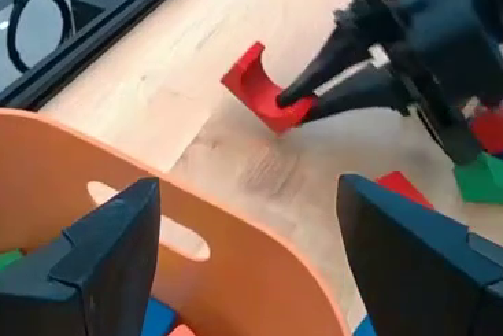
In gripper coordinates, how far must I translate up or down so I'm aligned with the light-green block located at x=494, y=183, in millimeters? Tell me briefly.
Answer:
Move the gripper 87 mm down.
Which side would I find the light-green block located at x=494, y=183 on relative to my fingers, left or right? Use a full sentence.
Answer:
The light-green block located at x=494, y=183 is positioned to the gripper's right.
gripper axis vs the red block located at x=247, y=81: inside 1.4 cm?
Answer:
nope
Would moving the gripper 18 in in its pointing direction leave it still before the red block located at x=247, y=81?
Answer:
nope
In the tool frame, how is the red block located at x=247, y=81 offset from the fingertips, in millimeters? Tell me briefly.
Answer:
Move 18 mm right, 23 mm down and 212 mm forward.
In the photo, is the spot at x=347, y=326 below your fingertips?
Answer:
Yep.
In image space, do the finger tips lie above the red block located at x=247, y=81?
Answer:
Nope.
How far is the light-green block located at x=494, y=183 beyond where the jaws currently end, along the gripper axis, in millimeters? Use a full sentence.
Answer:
Moving straight along its axis, the tool tip reaches the level of the light-green block located at x=494, y=183 after 179 mm.
